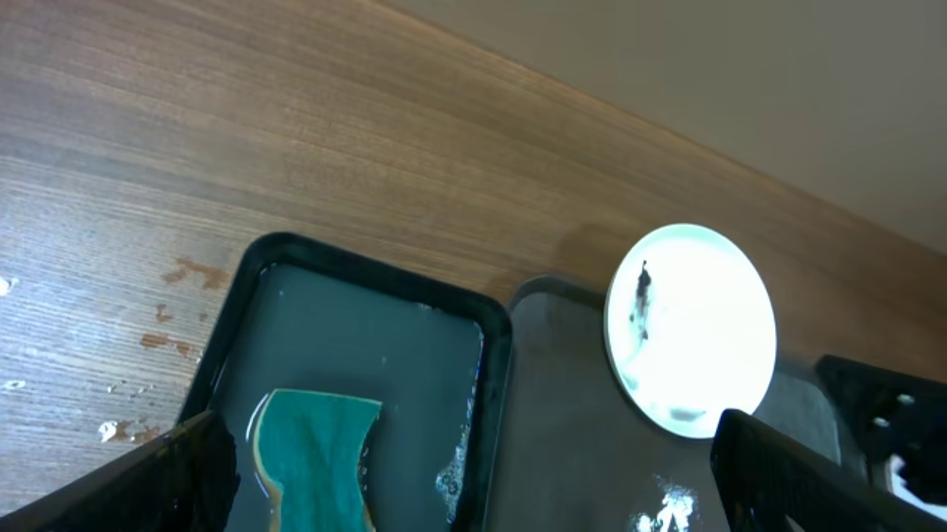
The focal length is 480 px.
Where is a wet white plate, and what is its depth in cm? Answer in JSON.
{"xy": [688, 333], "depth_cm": 44.0}
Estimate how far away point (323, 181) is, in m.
0.377
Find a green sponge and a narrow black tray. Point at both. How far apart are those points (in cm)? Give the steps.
Green sponge: at (314, 423), depth ≈ 28.3 cm
Narrow black tray: at (341, 324), depth ≈ 34.0 cm
Gap across the image ≈ 5.2 cm
Depth gap = 34.0 − 28.3 = 5.7 cm
Total distance = √(gap across the image² + depth gap²) = √(5.2² + 5.7²) = 7.7 cm
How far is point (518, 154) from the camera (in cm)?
45.9
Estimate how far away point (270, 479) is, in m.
0.268
